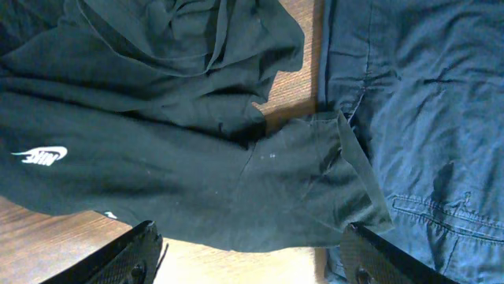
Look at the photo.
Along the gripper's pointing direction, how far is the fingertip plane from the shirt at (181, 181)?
7.0 in

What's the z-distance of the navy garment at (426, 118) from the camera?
10.3 in

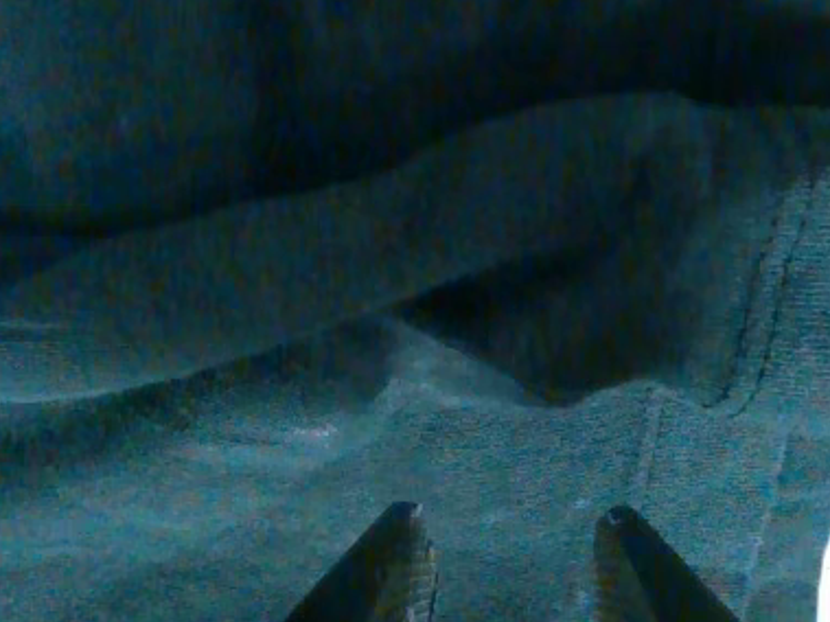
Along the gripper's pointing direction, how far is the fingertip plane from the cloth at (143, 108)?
1.7 in

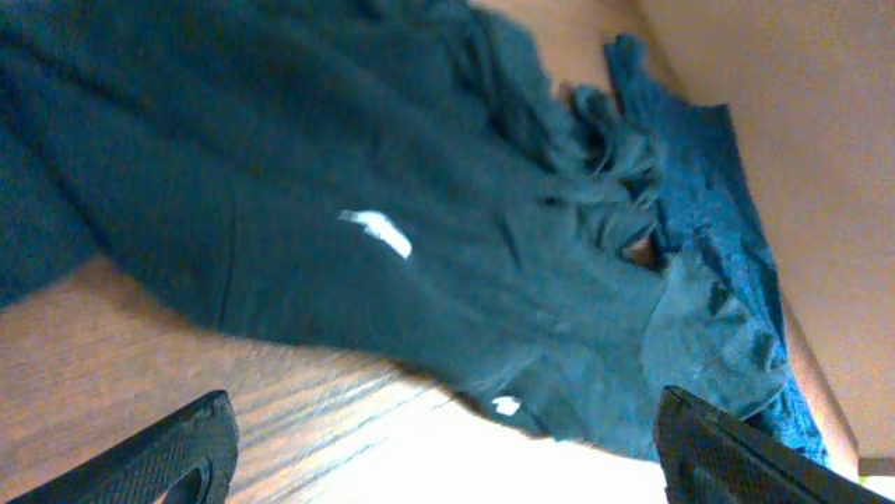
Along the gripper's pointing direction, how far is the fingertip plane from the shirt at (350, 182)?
5.4 in

